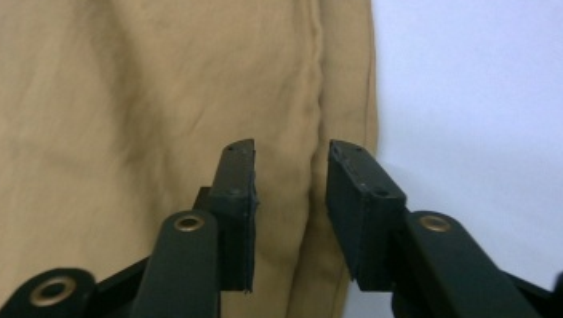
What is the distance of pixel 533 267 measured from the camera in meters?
0.115

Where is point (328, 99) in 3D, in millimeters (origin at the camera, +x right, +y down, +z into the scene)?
(16, -21, 121)

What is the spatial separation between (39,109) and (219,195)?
0.104 m

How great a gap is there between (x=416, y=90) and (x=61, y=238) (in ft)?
0.452

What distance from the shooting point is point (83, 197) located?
111 millimetres

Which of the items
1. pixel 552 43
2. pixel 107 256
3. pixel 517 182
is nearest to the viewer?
pixel 107 256

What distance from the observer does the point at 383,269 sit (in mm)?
76

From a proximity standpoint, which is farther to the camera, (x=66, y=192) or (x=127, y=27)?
(x=127, y=27)

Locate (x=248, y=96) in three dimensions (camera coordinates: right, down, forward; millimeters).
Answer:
(-12, -22, 123)

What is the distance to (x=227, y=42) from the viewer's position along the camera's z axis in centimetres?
13.4

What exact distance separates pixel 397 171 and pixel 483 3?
0.309ft

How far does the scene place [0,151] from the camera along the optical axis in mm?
122

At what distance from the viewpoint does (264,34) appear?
0.436ft

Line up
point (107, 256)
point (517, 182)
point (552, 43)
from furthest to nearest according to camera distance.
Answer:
point (552, 43) → point (517, 182) → point (107, 256)

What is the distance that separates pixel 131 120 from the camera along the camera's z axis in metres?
0.125

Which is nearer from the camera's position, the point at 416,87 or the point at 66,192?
the point at 66,192

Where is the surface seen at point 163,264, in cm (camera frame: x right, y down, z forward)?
(-2.0, 1.8, 5.7)

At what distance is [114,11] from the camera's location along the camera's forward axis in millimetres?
152

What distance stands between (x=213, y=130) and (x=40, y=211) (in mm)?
63

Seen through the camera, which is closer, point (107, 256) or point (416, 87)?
point (107, 256)

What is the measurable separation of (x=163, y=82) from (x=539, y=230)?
141 millimetres

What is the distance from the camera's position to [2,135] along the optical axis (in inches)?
4.97

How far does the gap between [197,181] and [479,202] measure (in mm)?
96
